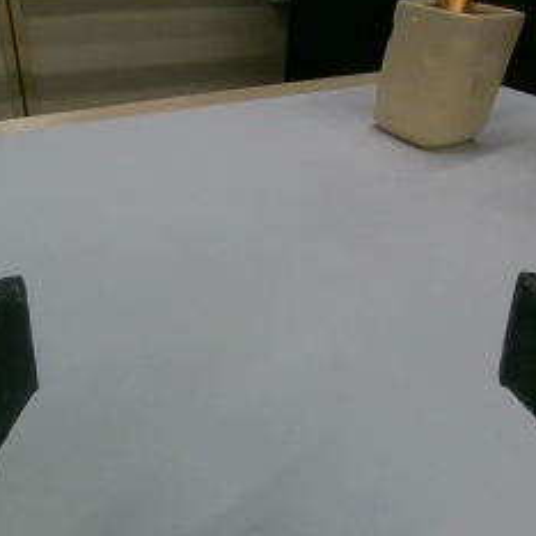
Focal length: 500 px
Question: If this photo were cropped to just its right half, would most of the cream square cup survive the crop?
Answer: yes

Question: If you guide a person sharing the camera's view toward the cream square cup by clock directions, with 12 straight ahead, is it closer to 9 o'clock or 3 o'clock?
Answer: 3 o'clock

